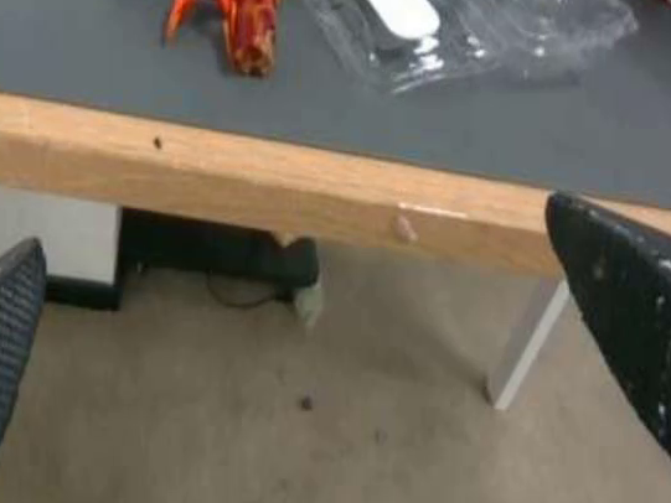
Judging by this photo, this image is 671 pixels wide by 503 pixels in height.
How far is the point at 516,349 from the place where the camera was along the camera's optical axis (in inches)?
51.95

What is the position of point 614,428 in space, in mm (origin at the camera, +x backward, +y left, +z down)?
(-1470, -608, 289)

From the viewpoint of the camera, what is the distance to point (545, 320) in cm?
125.2

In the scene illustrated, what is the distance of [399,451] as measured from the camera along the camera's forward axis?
122.6cm

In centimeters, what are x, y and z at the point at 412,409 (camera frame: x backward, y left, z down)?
(-130.0, -15.1, 24.1)

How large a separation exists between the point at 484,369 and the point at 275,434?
20.91 inches

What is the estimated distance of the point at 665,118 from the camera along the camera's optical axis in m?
0.436

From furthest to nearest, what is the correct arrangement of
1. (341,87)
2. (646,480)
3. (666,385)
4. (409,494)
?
(646,480)
(409,494)
(341,87)
(666,385)

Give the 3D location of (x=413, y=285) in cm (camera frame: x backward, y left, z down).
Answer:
(-154.0, -18.5, 6.0)

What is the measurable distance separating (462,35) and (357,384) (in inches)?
38.02

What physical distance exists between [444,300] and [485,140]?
1.211 meters

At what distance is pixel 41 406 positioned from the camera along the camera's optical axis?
1.026 meters

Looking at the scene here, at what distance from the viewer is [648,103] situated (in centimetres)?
44.9

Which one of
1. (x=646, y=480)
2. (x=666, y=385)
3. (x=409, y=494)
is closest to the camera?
(x=666, y=385)

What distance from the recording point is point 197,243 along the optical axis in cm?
129.6

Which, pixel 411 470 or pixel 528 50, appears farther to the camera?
pixel 411 470

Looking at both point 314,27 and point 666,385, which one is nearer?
point 666,385

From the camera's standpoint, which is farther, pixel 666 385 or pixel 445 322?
pixel 445 322

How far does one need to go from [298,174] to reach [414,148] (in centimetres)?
7.3

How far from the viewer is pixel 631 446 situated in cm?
145.7

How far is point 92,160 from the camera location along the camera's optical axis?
0.251 meters

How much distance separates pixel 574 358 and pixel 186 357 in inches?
37.09

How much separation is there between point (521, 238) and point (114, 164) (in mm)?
193
